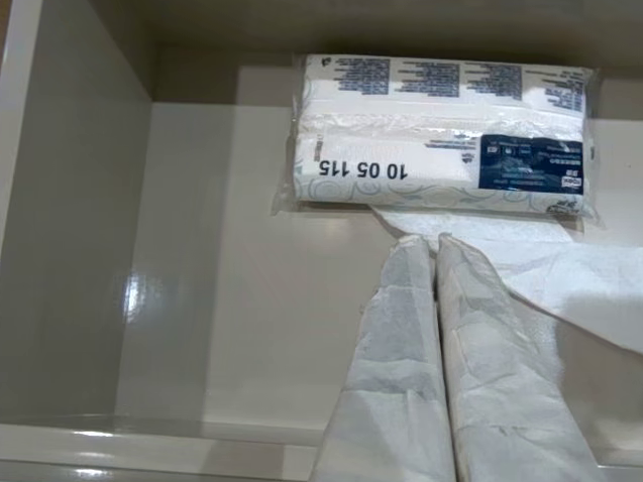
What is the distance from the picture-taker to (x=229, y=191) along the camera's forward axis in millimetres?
473

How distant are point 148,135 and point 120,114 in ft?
0.16

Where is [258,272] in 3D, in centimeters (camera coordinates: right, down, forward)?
(-4.2, 2.3, 45.6)

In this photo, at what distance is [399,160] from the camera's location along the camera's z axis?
0.43m

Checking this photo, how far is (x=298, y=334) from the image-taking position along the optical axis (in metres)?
0.44

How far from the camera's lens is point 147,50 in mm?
478

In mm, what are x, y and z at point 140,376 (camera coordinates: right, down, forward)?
(-120, 91, 448)

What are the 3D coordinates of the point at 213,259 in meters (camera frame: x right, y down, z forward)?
(-0.073, 0.014, 0.462)

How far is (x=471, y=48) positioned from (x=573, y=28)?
0.225 ft

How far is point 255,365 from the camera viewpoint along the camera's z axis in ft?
1.45

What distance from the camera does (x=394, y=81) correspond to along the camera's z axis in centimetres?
44.6

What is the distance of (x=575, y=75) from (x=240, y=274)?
261mm

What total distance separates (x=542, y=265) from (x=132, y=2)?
316 millimetres

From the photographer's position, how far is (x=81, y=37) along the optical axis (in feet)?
1.28

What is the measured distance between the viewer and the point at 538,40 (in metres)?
0.44

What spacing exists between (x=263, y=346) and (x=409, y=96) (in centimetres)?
19.1

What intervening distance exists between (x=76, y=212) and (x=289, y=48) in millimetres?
195

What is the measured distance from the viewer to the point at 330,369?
43.6 centimetres
